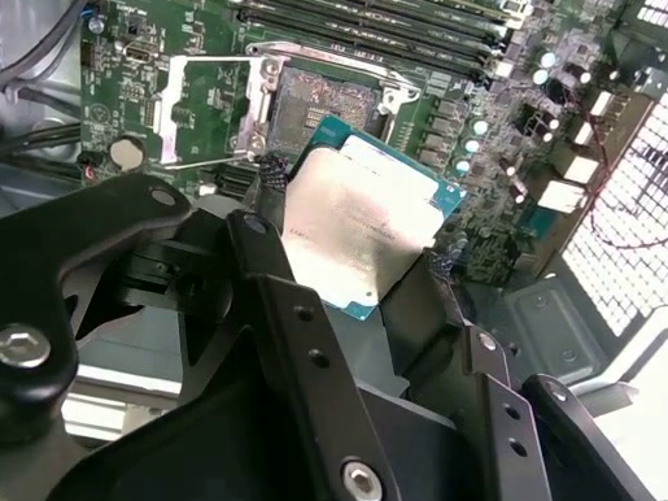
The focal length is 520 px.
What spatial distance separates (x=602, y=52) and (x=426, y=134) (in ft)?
0.341

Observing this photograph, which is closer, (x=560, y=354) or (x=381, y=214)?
(x=381, y=214)

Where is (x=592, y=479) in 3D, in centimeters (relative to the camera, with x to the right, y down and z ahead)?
(4.8, 4.3, 9.6)

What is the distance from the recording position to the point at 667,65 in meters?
0.272

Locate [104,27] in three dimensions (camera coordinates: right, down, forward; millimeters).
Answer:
(-127, -123, 280)

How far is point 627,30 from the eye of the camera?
0.282m

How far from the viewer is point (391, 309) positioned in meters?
0.152

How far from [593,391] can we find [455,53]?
0.626 ft

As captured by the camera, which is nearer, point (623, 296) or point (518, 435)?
point (518, 435)

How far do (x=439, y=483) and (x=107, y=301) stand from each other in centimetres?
7.2

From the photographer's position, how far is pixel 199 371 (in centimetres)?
10.3

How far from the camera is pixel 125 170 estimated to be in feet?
1.051

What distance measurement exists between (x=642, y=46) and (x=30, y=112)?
0.362 meters

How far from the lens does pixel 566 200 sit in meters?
0.314

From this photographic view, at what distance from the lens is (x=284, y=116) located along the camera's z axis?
308 mm

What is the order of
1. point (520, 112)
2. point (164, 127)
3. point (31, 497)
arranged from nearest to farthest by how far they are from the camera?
point (31, 497), point (164, 127), point (520, 112)

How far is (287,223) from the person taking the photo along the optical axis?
14.2cm

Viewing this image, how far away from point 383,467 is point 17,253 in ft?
0.200

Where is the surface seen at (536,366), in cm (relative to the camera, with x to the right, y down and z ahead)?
(10.9, 6.3, 28.2)

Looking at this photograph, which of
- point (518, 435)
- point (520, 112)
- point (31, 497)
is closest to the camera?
point (31, 497)

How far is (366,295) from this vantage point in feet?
0.502

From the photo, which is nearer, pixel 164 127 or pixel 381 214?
pixel 381 214

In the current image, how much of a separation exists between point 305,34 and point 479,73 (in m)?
0.099
